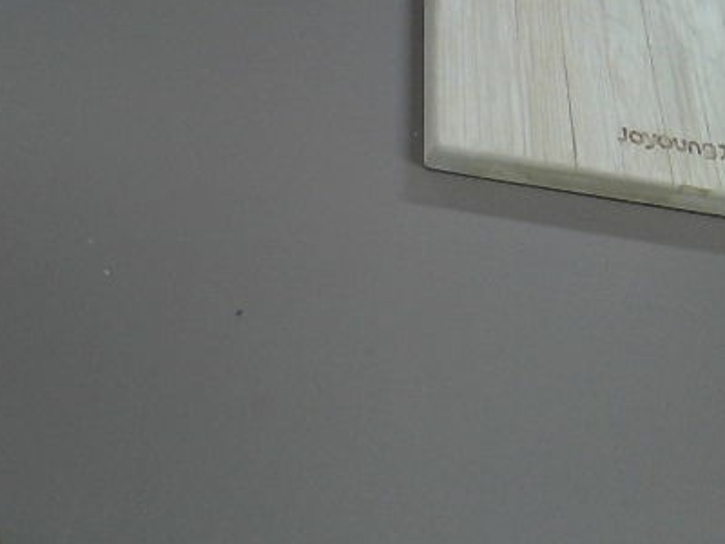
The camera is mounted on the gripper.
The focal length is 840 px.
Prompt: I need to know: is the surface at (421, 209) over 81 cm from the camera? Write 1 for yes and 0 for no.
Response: 0

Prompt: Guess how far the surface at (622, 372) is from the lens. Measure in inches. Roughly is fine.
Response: 13 in

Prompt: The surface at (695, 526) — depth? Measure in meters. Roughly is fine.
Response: 0.32 m

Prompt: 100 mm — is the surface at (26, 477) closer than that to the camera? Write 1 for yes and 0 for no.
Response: 0

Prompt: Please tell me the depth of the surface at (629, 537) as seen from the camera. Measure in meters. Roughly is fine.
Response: 0.31 m

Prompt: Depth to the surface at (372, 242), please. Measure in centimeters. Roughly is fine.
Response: 35 cm

